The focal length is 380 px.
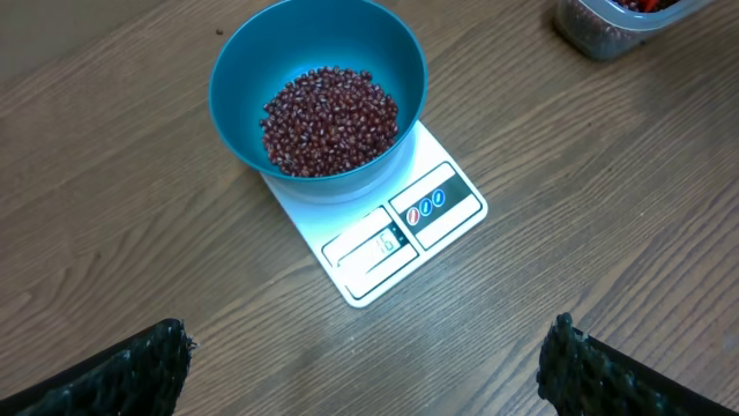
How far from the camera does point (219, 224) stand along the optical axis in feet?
1.188

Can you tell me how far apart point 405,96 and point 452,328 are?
204mm

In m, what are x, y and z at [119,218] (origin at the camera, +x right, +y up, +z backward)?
(-0.250, -0.010, -0.370)

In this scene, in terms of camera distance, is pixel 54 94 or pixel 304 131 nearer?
pixel 304 131

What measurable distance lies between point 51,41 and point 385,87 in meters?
0.421

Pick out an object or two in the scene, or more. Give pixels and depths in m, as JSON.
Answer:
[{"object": "white scale", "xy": [397, 236], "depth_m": 0.331}]

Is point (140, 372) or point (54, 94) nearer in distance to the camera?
point (140, 372)

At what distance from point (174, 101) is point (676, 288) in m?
0.524

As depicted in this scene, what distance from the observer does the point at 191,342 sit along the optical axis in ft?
1.077

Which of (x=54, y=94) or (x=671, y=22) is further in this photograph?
(x=54, y=94)

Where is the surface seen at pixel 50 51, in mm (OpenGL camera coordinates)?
(-382, 188, -443)

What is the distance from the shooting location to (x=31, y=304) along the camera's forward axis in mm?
347

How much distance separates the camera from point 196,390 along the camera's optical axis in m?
0.316

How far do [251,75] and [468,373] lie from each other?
1.030 ft

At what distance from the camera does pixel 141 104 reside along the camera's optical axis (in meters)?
0.412

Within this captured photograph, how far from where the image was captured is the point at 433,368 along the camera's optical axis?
1.024ft

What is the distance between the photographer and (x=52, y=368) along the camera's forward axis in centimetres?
32.8

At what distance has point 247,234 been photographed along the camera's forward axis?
357 millimetres
